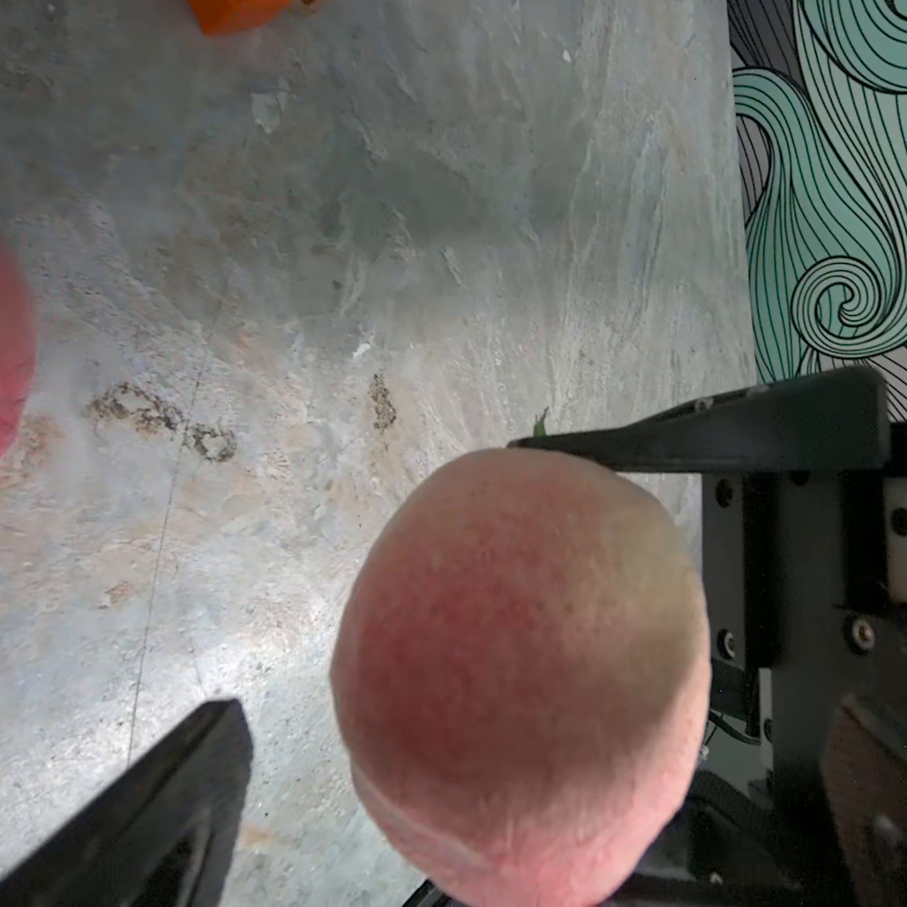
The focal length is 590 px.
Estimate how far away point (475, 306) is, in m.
0.369
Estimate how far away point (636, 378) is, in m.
0.509
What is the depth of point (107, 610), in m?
0.228
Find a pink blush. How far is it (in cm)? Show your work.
Location: (522, 673)
Edges: (329, 678), (709, 678)
Size in the image = 709 - 329 = 380 px
True size ≈ 6.7 cm
Depth = focal length × true size / size in the image = 590 × 6.7 / 380 = 10.4 cm
